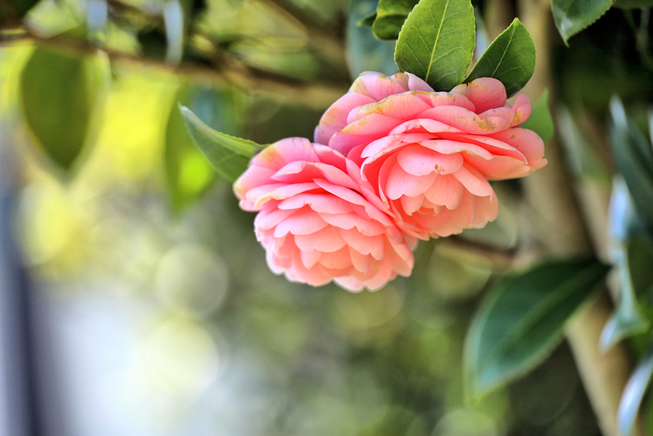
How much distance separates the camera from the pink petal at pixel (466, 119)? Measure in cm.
24.8 centimeters
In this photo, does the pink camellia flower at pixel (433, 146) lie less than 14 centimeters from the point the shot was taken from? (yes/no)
no
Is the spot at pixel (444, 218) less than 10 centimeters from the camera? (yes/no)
no
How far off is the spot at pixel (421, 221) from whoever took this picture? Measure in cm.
28.5 centimeters
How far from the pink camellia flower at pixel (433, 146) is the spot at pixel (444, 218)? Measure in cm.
4.6 centimeters
